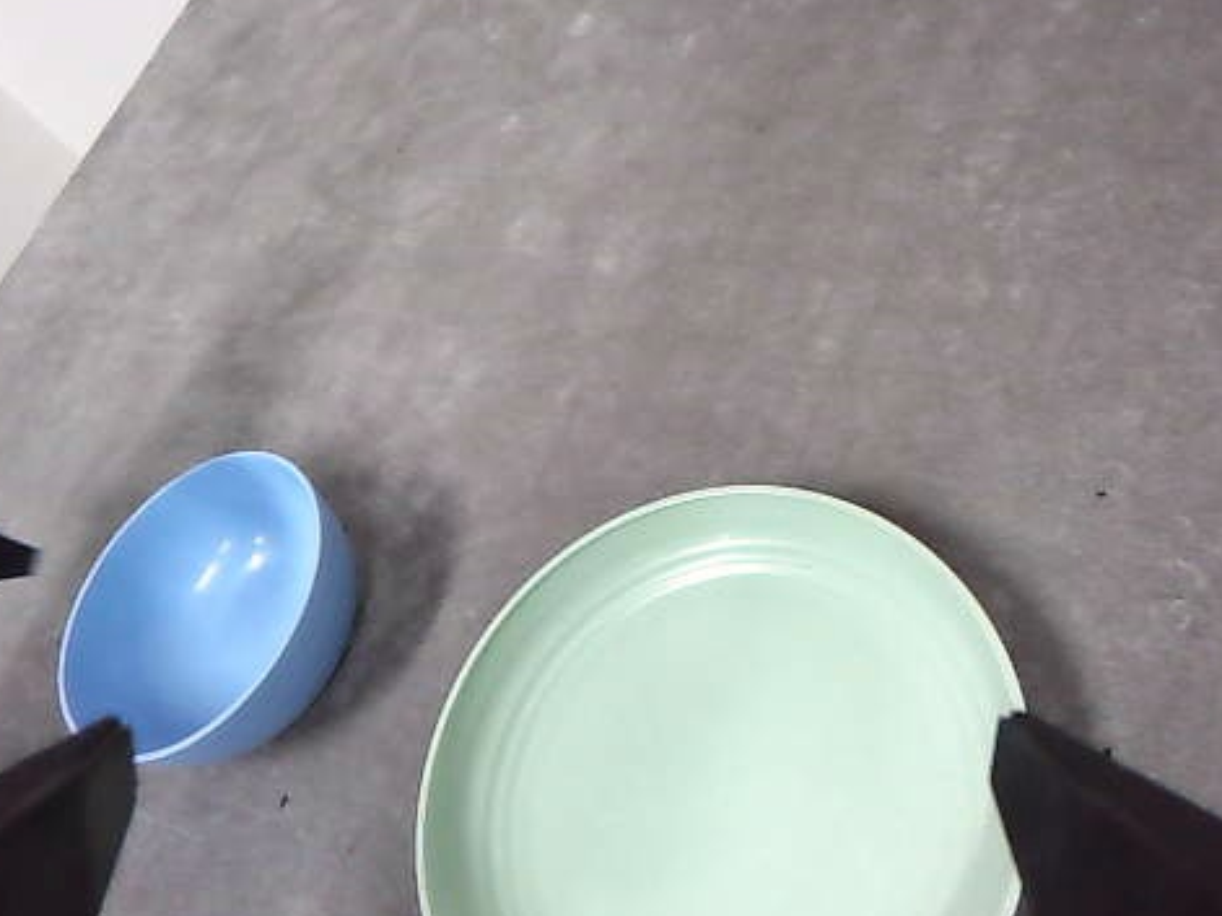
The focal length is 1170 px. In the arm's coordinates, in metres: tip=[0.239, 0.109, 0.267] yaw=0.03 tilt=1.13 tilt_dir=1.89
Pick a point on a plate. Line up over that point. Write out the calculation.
Plate: pixel (725, 790)
Going straight down, the gripper lands: below the image
Offset right in the image ≈ -0.078 m
Offset up in the image ≈ 0.099 m
Image right, in the arm's axes = (cos(yaw), sin(yaw)) = (cos(0.03), sin(0.03)) = (1.000, 0.030)
Image up, in the arm's axes = (-sin(yaw), cos(yaw)) = (-0.030, 1.000)
Move = offset right * image right + offset up * image up = -0.078 * (1.000, 0.030) + 0.099 * (-0.030, 1.000) = (-0.081, 0.097) m
Target = tip + move = (0.239, 0.109) + (-0.081, 0.097) = (0.158, 0.206) m
Distance to move = sqrt((-0.081)^2 + 0.097^2) = 0.126 m
Lined up before the move (within 0.02 m)? 0.126 >= 0.02, so no
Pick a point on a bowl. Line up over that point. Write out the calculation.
Bowl: pixel (208, 605)
Going straight down, the gripper lands: below the image
Offset right in the image ≈ -0.309 m
Offset up in the image ≈ 0.228 m
Image right, in the arm's axes = (cos(yaw), sin(yaw)) = (cos(0.03), sin(0.03)) = (1.000, 0.030)
Image up, in the arm's axes = (-sin(yaw), cos(yaw)) = (-0.030, 1.000)
Move = offset right * image right + offset up * image up = -0.309 * (1.000, 0.030) + 0.228 * (-0.030, 1.000) = (-0.316, 0.219) m
Target = tip + move = (0.239, 0.109) + (-0.316, 0.219) = (-0.077, 0.328) m
Distance to move = sqrt((-0.316)^2 + 0.219^2) = 0.384 m
Lined up before the move (within 0.02 m)? 0.384 >= 0.02, so no
